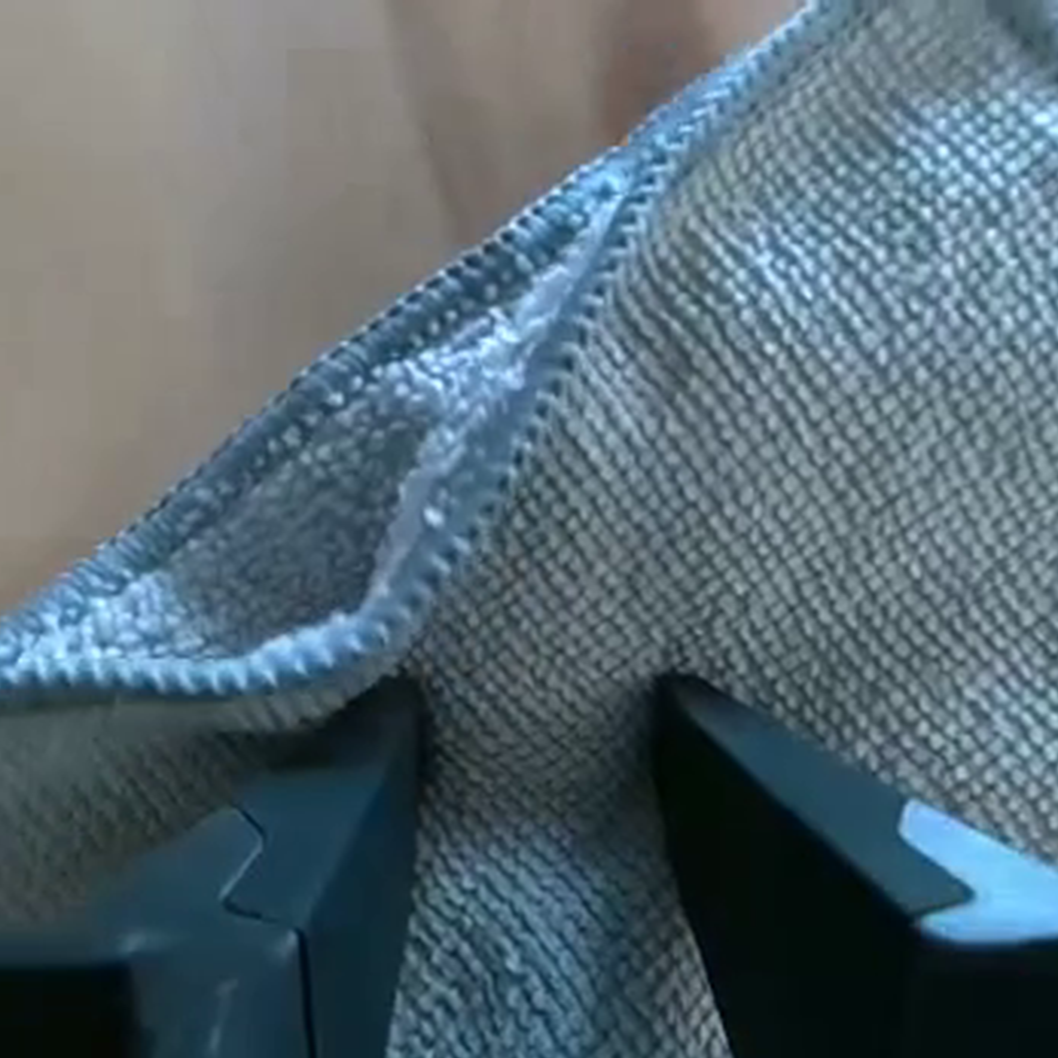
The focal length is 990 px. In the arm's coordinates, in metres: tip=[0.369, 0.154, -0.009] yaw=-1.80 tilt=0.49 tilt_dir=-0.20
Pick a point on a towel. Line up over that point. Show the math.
Towel: pixel (532, 660)
Spot straight below the gripper: (543, 720)
Error right in the picture ≈ -0.002 m
Error up in the picture ≈ 0.007 m
Picture right, in the arm's axes = (cos(yaw), sin(yaw)) = (cos(-1.80), sin(-1.80)) = (-0.227, -0.974)
Picture up, in the arm's axes = (-sin(yaw), cos(yaw)) = (0.974, -0.227)
Move = error right × picture right + error up × picture up = -0.002 × (-0.227, -0.974) + 0.007 × (0.974, -0.227) = (0.007, 0.000) m
Goal = tip + move = (0.369, 0.154) + (0.007, 0.000) = (0.376, 0.154) m
Distance to move = √(0.007² + 0.000²) = 0.007 m
Lined up already (within 0.02 m)? 0.007 < 0.02, so yes
